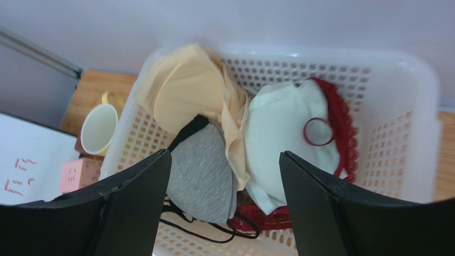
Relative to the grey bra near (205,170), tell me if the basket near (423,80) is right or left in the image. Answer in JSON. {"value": "right"}
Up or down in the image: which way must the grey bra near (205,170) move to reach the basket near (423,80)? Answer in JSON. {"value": "up"}
